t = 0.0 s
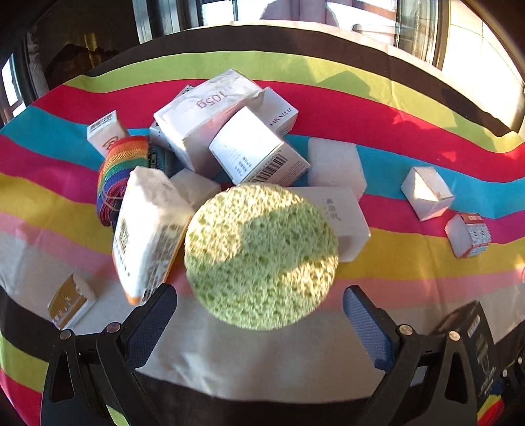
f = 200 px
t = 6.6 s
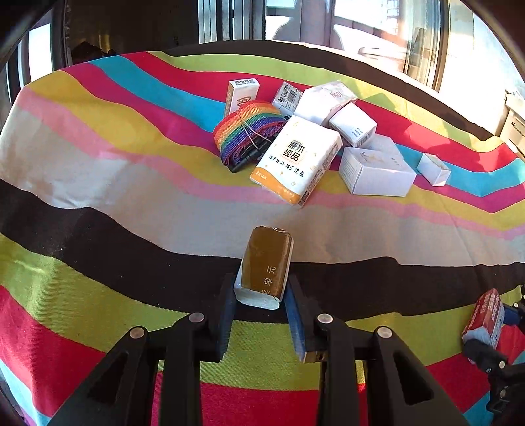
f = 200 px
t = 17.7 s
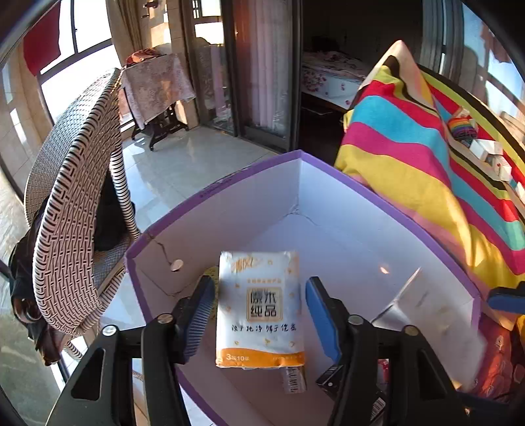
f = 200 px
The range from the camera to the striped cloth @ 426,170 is 141 mm.
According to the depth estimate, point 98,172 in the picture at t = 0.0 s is 169 mm from the camera.
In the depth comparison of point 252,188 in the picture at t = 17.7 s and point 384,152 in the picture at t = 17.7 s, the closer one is point 384,152 in the picture at t = 17.7 s.
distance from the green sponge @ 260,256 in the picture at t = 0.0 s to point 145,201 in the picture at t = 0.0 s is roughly 64 mm
